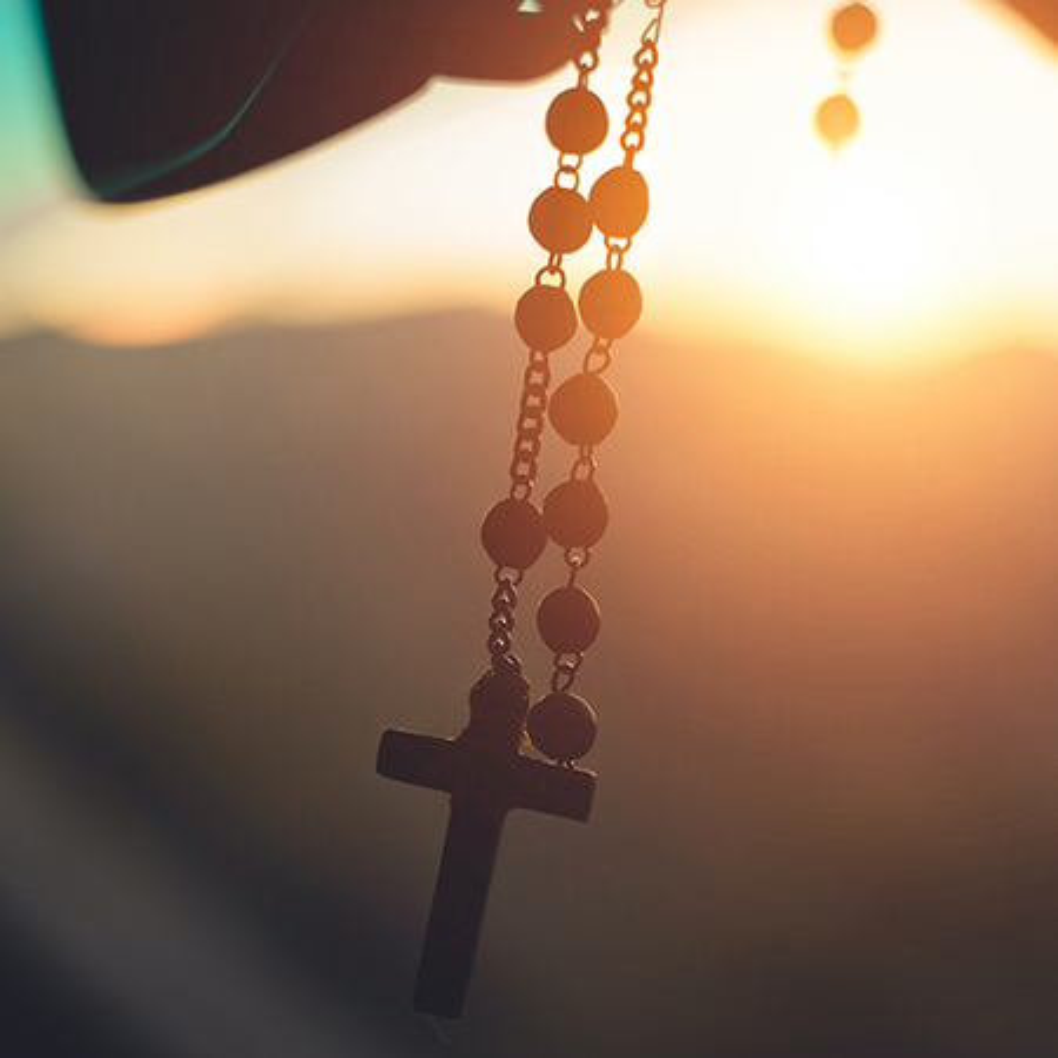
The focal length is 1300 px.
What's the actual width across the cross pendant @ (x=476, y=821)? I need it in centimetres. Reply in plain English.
The span of the cross pendant @ (x=476, y=821) from edge to edge is 2.6 cm.
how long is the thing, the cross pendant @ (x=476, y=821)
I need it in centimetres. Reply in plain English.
Along its longest axis, the cross pendant @ (x=476, y=821) measures 4.2 cm.
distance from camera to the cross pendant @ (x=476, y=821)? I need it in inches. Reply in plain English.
The cross pendant @ (x=476, y=821) sits 6.3 in from the camera.
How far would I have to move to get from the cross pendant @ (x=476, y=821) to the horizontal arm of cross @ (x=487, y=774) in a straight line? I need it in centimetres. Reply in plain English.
The estimated distance from the horizontal arm of cross @ (x=487, y=774) to the cross pendant @ (x=476, y=821) is 0.6 cm.
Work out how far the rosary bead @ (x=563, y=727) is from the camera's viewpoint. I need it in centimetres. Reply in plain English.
The rosary bead @ (x=563, y=727) sits 15.5 cm from the camera.
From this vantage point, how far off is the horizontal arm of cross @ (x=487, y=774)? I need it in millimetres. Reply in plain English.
Along the camera's viewing axis, the horizontal arm of cross @ (x=487, y=774) is 158 mm out.
